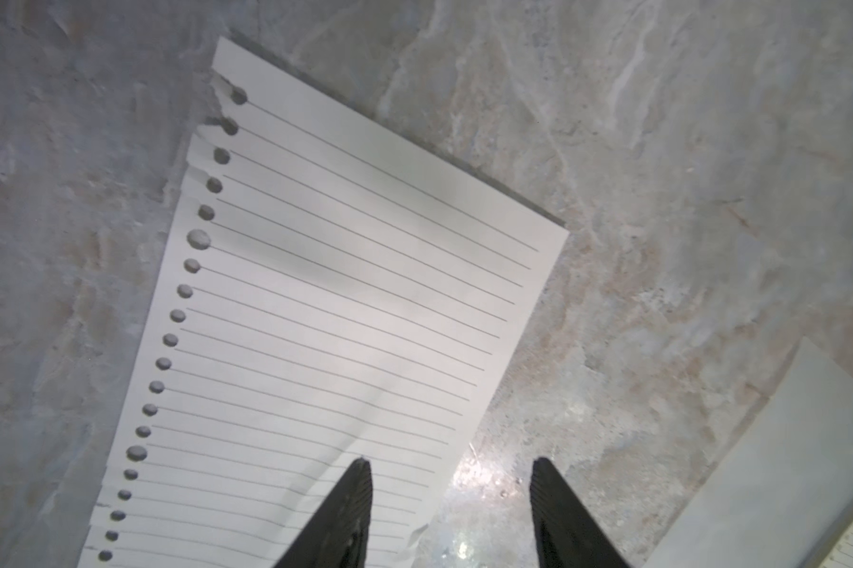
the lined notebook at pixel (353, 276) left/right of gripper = left
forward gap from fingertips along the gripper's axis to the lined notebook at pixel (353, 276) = 6 centimeters
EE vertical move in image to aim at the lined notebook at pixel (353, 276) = up
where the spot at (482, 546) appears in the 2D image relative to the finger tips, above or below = below
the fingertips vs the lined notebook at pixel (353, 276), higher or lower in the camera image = lower
